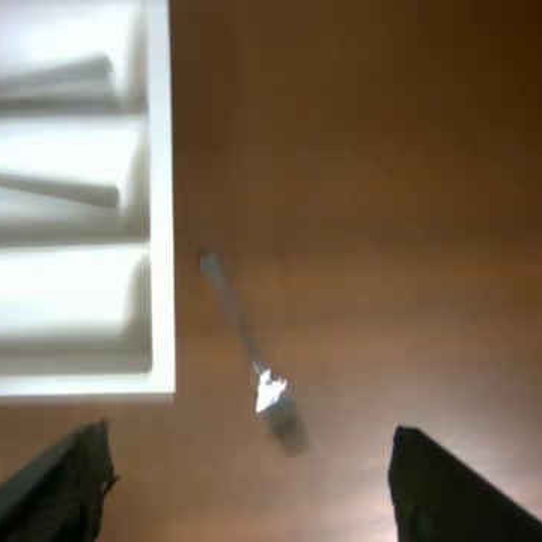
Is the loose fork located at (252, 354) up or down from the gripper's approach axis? down
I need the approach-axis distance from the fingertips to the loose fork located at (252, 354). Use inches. 11.6
